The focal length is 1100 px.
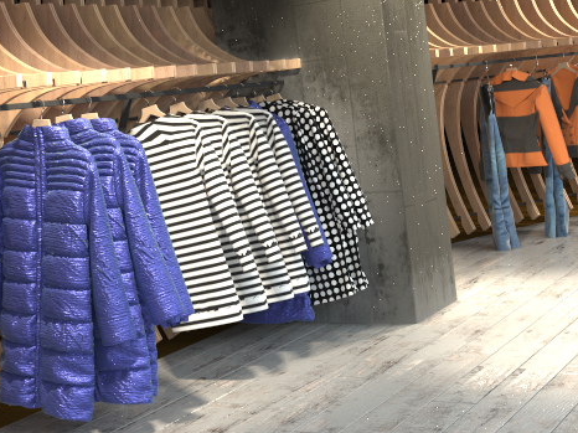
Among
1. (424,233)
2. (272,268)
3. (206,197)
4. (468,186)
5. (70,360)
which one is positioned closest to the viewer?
(70,360)

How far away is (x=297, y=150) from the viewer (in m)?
6.07

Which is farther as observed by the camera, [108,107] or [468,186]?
[468,186]

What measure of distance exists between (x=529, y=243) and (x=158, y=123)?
432cm

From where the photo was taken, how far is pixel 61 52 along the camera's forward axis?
5377 mm

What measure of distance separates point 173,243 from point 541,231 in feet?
15.7

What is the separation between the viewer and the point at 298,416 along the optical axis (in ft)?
15.6

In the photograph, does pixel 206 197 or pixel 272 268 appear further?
pixel 272 268

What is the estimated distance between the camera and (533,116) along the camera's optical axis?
861 cm

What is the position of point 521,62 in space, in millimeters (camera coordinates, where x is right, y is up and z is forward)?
(1951, 1298, 9352)

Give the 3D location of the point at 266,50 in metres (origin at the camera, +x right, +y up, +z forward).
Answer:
(-0.13, 0.99, 6.50)

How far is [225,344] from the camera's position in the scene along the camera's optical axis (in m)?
6.25

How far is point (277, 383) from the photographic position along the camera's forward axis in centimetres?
530

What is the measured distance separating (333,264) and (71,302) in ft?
6.22

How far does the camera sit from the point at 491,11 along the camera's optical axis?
9.53 m

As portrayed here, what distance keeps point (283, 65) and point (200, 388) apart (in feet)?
6.34

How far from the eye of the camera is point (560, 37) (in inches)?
373

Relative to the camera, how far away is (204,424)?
475 centimetres

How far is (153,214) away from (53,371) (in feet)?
2.55

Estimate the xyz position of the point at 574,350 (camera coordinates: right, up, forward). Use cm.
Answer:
(134, -62, 539)

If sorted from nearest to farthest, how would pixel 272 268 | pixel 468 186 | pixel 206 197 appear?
pixel 206 197
pixel 272 268
pixel 468 186

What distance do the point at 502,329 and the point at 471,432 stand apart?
5.59 ft
